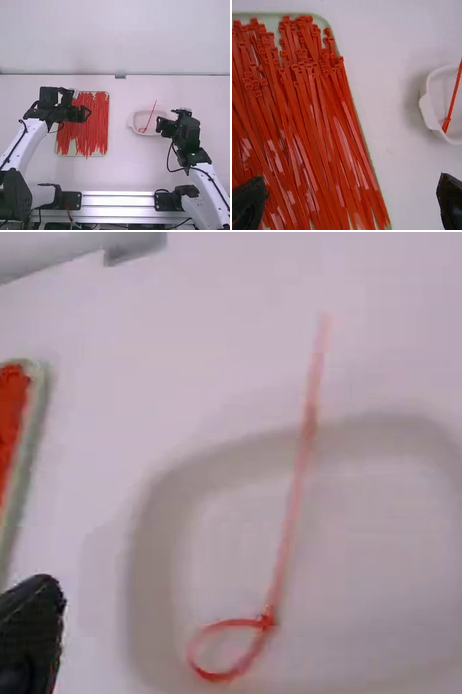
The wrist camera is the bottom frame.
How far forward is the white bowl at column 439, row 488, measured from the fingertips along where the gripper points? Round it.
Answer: 15 cm
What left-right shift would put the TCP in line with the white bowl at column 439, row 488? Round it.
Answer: 8 cm right
